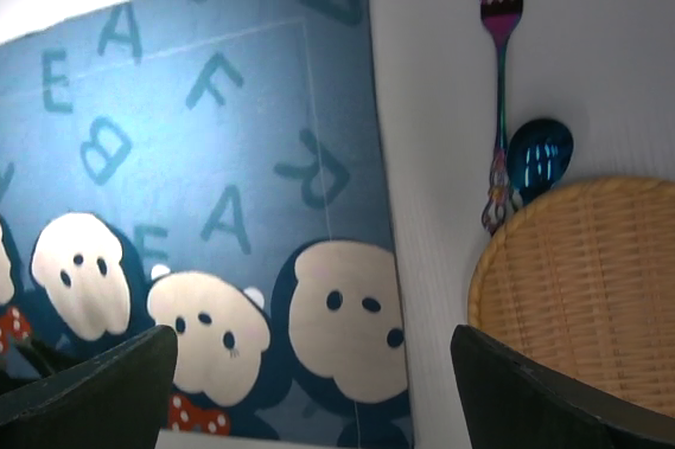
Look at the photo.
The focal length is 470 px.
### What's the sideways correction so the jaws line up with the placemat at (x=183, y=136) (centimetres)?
left by 11.9 cm

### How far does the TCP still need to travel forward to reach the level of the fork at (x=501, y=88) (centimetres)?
approximately 21.2 cm

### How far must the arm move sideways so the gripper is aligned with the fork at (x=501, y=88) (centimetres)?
right by 12.3 cm

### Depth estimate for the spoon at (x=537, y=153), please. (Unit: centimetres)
approximately 29.5 cm

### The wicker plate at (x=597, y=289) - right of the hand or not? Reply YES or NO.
YES

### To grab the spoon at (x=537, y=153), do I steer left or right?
right

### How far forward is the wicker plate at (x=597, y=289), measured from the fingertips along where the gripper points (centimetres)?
approximately 10.7 cm

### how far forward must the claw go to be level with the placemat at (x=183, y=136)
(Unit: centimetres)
approximately 27.1 cm

